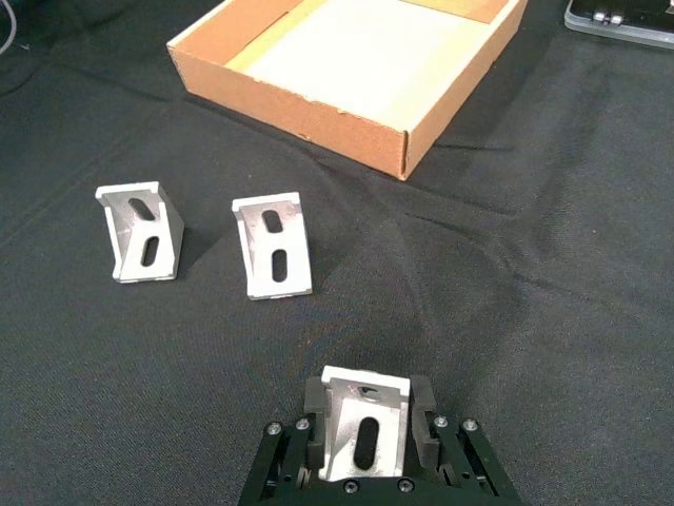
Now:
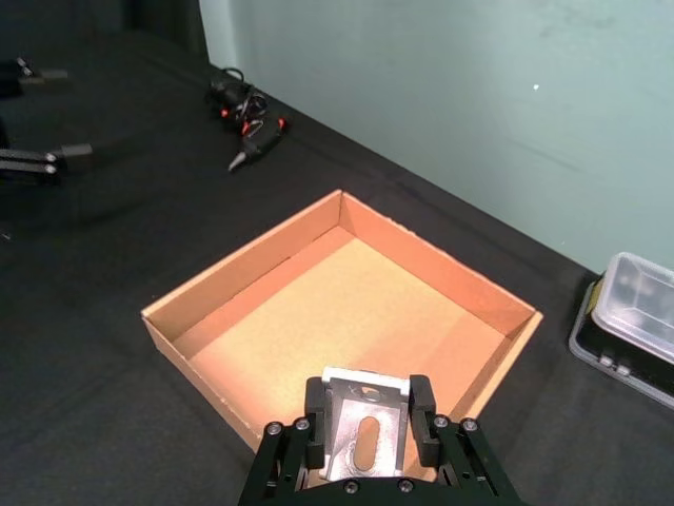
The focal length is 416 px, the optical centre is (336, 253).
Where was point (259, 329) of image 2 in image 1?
[275, 63]
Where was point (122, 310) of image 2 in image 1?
[149, 76]
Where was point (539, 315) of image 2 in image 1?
out of view
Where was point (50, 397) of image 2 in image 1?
[112, 138]
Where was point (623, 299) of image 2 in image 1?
out of view
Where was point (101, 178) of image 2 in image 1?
out of view
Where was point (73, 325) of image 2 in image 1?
[111, 93]
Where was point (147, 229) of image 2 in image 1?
[149, 20]
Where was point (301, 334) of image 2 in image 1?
[313, 59]
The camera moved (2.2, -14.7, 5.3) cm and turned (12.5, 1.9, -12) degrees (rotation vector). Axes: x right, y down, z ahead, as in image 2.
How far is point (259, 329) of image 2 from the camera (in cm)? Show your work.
Same point in image 1: (275, 63)
Lens distortion: small
Corrected for the turn = (275, 63) rotated by (-12.5, -1.9, 12) degrees = (295, 154)
Shift in y = 154 - 329 = -175 px
Pixels from centre = 154 - 253 = -99 px
Depth = (focal length * move down - pixels from centre * move ahead) / shift = (416 * (-14.7) - (-99) * 5.3) / (-175) = (-6115.2 - (-524.7)) / (-175) = -5590.5 / (-175) = 31.9 cm
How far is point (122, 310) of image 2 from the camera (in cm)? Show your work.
Same point in image 1: (149, 76)
Lens distortion: small
Corrected for the turn = (149, 76) rotated by (-12.5, -1.9, 12) degrees = (176, 140)
Shift in y = 140 - 310 = -170 px
Pixels from centre = 140 - 253 = -113 px
Depth = (focal length * move down - pixels from centre * move ahead) / shift = (416 * (-14.7) - (-113) * 5.3) / (-170) = (-6115.2 - (-598.9)) / (-170) = -5516.3 / (-170) = 32.4 cm
